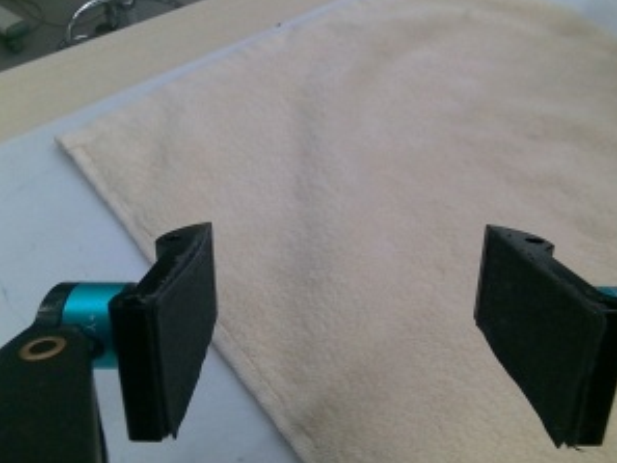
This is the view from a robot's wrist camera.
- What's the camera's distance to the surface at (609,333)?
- 2.7 in
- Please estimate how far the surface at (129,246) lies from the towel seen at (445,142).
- 6.7 in
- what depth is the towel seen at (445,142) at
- 9.8 in
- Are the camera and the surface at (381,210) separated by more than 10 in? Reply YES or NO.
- NO
